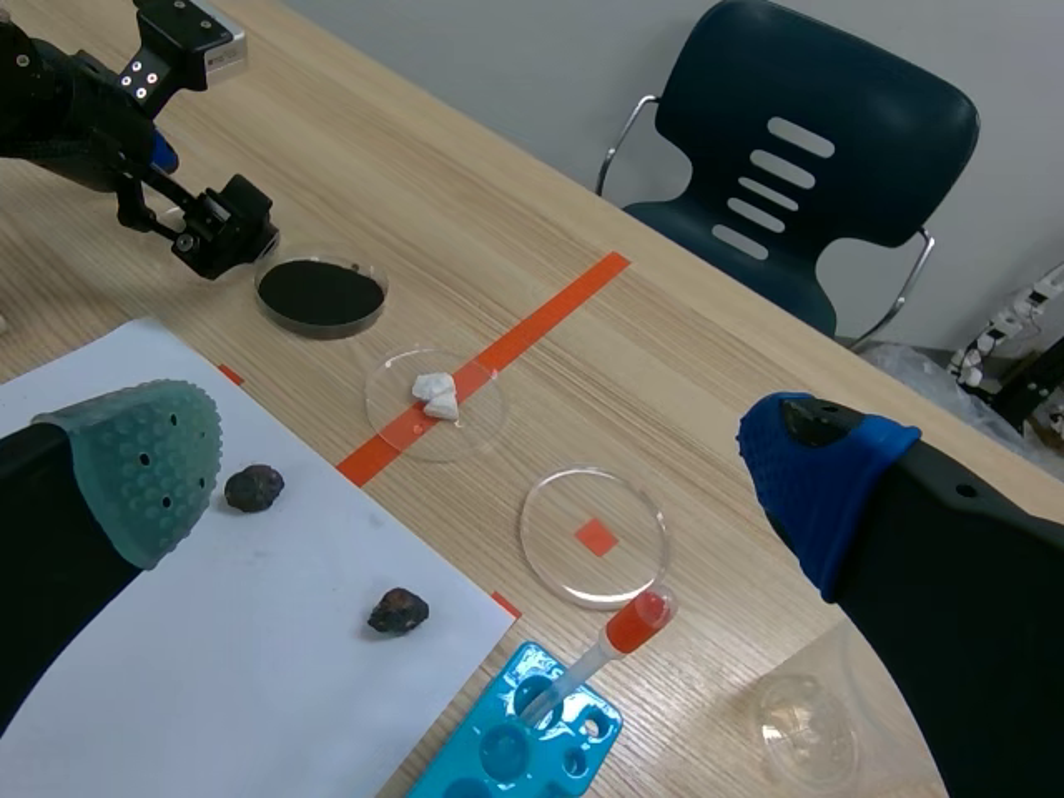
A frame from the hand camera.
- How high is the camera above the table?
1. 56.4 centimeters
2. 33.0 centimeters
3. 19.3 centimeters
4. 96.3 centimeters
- 2.
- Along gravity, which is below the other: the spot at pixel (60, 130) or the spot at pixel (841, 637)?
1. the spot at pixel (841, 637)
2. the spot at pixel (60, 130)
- 1.
